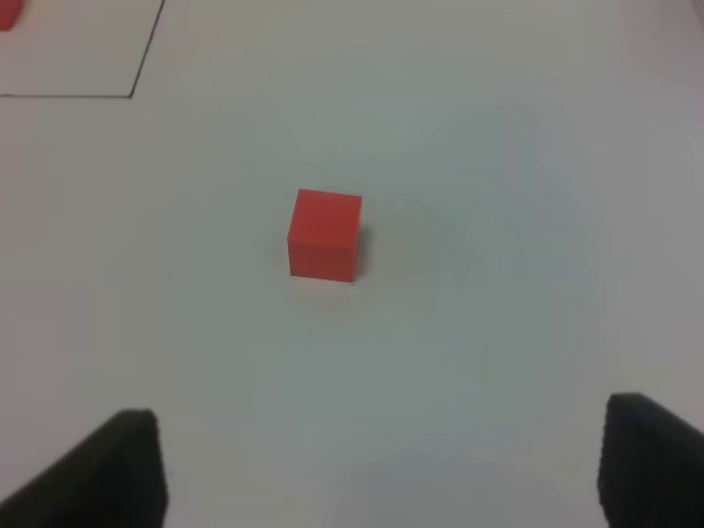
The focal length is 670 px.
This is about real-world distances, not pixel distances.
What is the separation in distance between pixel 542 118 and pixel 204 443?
1.141 feet

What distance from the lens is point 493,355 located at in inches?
15.37

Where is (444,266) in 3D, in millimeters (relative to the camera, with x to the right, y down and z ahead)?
(58, 1, 429)

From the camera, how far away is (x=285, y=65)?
0.551m

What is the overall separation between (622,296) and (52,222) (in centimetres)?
36.7

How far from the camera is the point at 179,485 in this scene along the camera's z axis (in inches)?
13.35

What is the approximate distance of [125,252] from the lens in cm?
42.8

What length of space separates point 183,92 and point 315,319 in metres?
0.235

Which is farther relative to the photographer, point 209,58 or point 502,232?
point 209,58

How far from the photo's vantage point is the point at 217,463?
0.347m

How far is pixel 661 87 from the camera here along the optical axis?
547mm

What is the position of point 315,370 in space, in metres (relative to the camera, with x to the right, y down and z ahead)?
(-0.022, 0.060, 0.381)

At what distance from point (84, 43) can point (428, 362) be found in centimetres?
39.7

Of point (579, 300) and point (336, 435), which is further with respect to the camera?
point (579, 300)

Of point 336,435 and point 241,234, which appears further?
point 241,234

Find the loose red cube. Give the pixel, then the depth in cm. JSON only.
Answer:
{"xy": [325, 235], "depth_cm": 38.4}

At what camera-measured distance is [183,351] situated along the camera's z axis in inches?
15.20

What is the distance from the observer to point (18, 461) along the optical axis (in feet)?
1.130
